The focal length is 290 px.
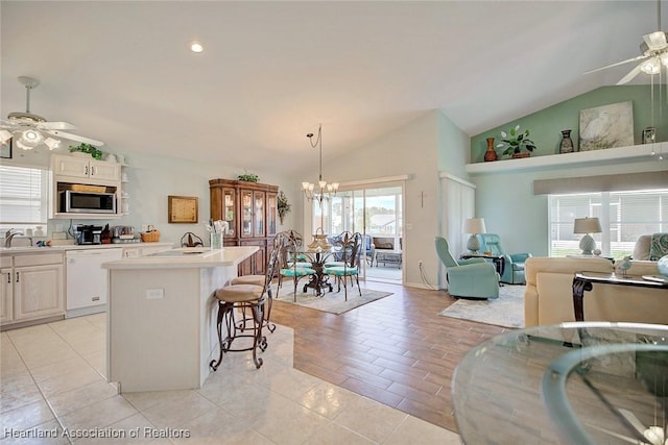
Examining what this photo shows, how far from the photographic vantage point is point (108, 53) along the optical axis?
2904 millimetres

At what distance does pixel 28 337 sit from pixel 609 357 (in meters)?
5.48

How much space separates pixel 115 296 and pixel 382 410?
2109 mm

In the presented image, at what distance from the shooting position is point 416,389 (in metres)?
2.21

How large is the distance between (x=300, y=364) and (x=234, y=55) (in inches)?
128

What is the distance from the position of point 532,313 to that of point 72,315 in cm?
576

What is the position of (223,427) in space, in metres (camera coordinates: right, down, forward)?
(-0.67, 1.26, 1.79)

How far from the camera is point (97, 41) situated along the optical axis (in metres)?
2.74

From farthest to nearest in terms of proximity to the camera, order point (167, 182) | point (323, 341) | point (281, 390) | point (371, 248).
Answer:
point (371, 248), point (167, 182), point (323, 341), point (281, 390)

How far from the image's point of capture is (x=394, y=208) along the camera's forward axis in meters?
7.07

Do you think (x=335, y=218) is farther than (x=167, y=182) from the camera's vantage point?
Yes

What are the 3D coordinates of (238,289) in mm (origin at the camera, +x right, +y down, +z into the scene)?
(-845, 591, 2594)

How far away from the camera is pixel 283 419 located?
1.87 m

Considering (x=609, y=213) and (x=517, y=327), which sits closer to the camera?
(x=517, y=327)

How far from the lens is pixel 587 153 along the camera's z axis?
18.8 ft

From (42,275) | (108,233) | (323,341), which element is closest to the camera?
(323,341)

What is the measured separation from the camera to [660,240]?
4.37 metres

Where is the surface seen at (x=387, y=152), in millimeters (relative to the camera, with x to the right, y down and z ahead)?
(1150, -1496, 6270)

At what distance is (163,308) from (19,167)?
3.72 m

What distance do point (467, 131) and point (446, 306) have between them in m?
4.49

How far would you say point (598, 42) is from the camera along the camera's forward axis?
177 inches

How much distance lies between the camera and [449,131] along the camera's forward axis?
6.13m

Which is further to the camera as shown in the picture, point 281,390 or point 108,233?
point 108,233
